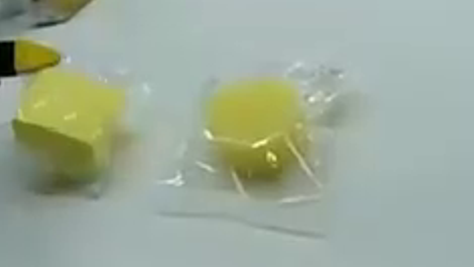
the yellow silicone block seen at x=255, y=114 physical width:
75 millimeters
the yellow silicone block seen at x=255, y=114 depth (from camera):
318 millimeters
